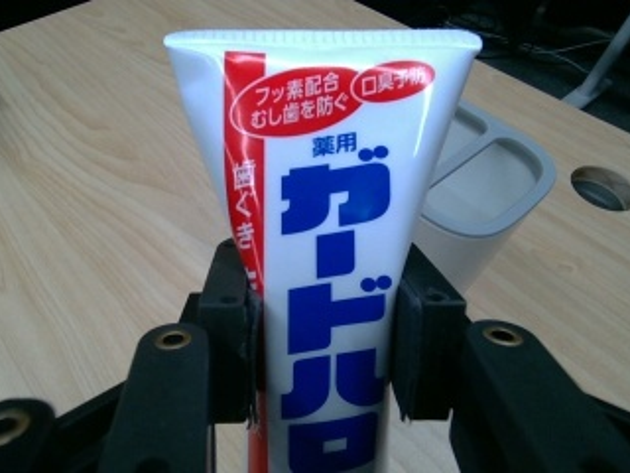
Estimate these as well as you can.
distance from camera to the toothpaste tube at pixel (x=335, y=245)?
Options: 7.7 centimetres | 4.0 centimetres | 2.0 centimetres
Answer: 7.7 centimetres
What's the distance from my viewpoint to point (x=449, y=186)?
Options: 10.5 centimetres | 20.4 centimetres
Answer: 20.4 centimetres
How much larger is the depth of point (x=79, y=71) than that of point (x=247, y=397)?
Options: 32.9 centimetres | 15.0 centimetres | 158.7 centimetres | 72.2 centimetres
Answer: 32.9 centimetres
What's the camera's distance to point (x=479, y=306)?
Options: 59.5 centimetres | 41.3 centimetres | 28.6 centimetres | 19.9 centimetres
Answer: 28.6 centimetres
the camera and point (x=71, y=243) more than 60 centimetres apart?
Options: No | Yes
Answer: No
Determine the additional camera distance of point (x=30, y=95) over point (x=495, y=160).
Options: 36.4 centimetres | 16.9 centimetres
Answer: 16.9 centimetres
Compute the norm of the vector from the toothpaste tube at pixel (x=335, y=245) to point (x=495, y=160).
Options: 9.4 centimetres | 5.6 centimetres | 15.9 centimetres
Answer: 15.9 centimetres
